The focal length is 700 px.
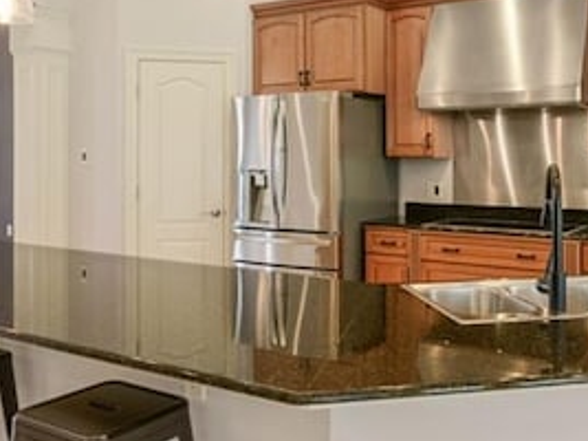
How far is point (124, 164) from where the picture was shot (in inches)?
189

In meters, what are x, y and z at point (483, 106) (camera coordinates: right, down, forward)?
(1.18, -0.71, 4.22)

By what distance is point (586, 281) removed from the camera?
2349mm

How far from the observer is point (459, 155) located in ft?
15.5

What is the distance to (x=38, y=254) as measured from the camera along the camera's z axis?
10.3ft

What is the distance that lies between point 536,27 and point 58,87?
3219 millimetres

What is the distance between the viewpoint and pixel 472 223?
4624 mm

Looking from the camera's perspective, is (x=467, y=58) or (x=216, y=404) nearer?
(x=216, y=404)

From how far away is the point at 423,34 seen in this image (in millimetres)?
4550

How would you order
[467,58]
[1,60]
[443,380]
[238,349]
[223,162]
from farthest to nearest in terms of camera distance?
[1,60], [223,162], [467,58], [238,349], [443,380]

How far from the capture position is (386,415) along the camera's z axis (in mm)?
1550

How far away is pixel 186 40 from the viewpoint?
4.87 meters

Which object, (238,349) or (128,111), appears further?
(128,111)

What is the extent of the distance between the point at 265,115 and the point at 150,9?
1.07 m

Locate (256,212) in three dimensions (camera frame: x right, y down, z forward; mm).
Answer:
(-241, -62, 4794)

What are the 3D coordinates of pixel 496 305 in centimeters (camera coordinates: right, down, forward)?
(65, 27, 220)

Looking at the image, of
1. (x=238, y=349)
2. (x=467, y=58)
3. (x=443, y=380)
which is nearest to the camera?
(x=443, y=380)

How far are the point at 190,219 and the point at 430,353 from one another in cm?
364

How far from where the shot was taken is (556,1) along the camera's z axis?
3.93 meters

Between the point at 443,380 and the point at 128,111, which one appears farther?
the point at 128,111

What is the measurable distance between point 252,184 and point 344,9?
133cm

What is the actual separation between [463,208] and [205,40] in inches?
84.6

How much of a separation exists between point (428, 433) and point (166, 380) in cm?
73
